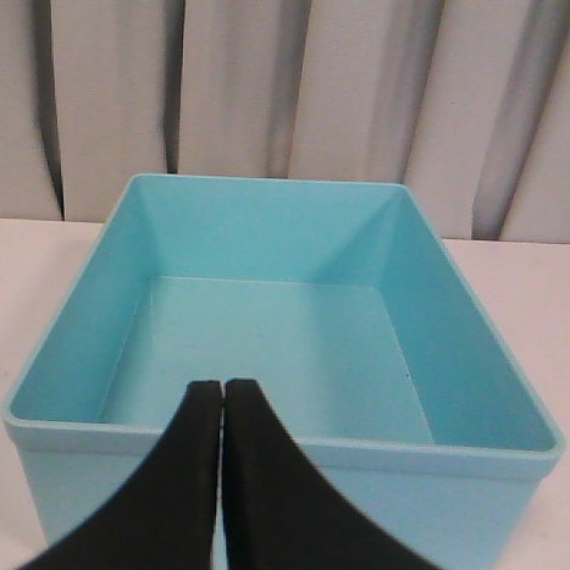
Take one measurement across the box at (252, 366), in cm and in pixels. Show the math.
True size ≈ 23.8 cm
Edges: (37, 345), (536, 394)
Apparent size = √((536 - 37)² + (394 - 345)²) = 501 px
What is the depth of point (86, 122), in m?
0.611
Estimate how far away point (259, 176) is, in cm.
65.0
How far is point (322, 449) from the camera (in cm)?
25.1
